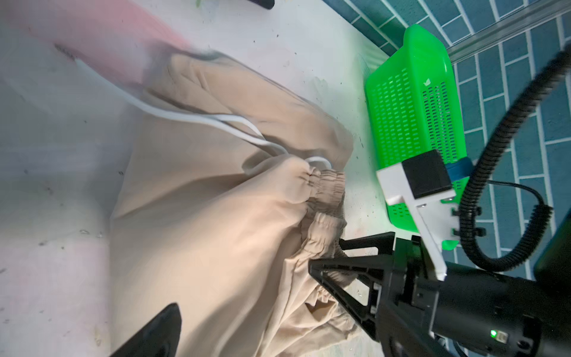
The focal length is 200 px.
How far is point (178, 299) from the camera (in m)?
0.16
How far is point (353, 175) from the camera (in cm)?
37.2
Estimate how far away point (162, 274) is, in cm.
15.3
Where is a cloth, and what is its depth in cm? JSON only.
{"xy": [224, 217], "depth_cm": 17.2}
